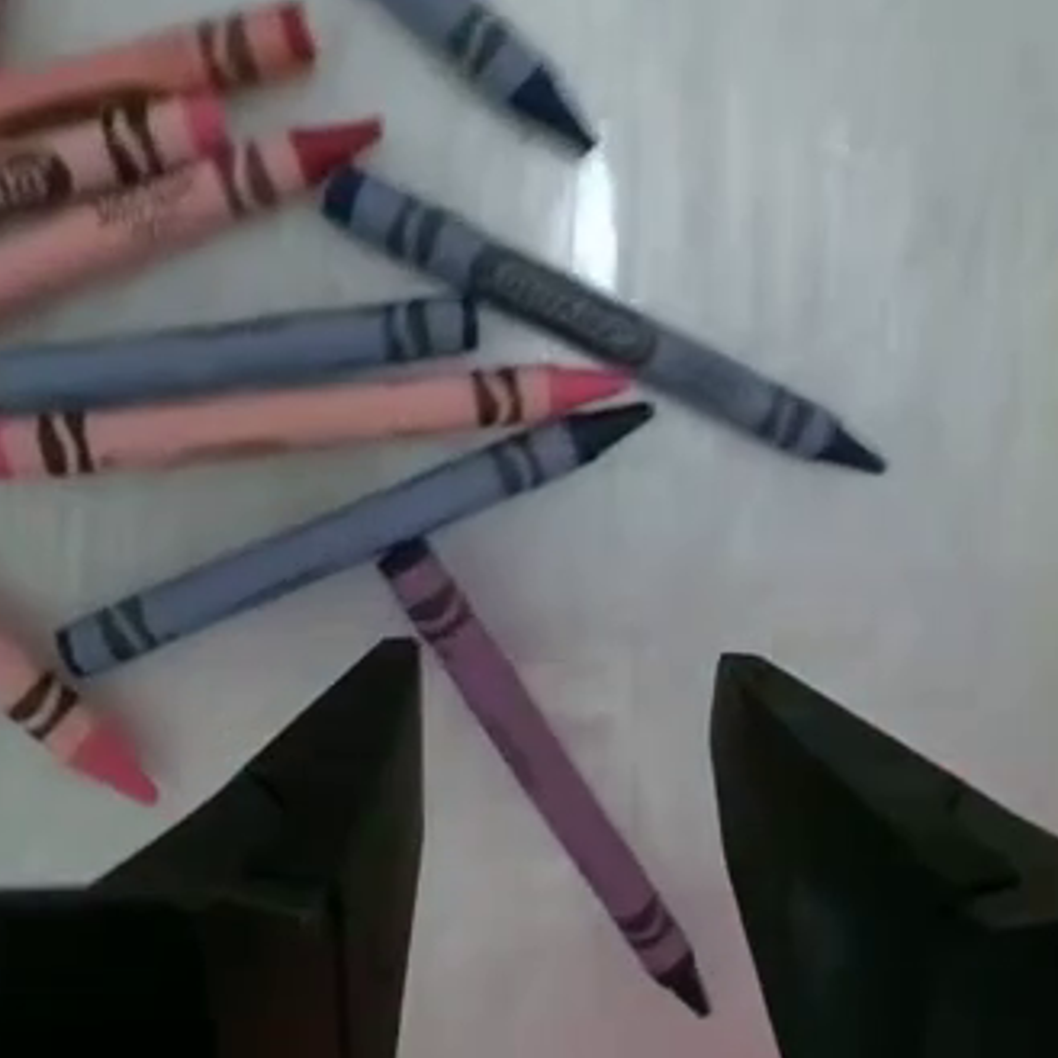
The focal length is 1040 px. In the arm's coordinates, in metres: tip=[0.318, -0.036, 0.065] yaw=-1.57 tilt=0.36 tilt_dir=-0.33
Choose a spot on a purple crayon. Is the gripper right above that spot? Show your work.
Purple crayon: at (538, 773)
Spot straight below the gripper: (519, 655)
Gap right in the image: about 0.003 m
Gap up in the image: about -0.016 m
Image right, in the arm's axes = (cos(yaw), sin(yaw)) = (cos(-1.57), sin(-1.57)) = (0.001, -1.000)
Image up, in the arm's axes = (-sin(yaw), cos(yaw)) = (1.000, 0.001)
Move = gap right * image right + gap up * image up = 0.003 * (0.001, -1.000) + (-0.016) * (1.000, 0.001) = (-0.016, -0.003) m
Target = tip + move = (0.318, -0.036) + (-0.016, -0.003) = (0.302, -0.039) m
Length of the move = sqrt((-0.016)^2 + (-0.003)^2) = 0.016 m
Lined up (within 0.02 m)? 0.016 < 0.02, so yes
